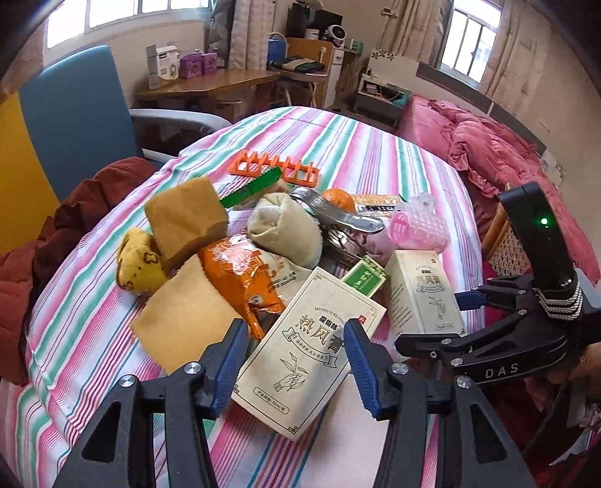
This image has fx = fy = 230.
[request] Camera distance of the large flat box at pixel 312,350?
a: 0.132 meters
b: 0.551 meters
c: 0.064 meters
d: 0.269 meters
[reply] a: 0.132 meters
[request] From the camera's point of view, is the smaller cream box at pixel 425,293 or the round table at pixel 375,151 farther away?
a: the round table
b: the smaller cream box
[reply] a: the round table
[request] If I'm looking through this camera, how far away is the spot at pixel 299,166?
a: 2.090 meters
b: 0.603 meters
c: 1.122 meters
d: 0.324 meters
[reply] d: 0.324 meters
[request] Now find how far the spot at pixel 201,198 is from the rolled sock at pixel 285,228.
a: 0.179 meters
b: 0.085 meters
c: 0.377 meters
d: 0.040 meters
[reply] b: 0.085 meters
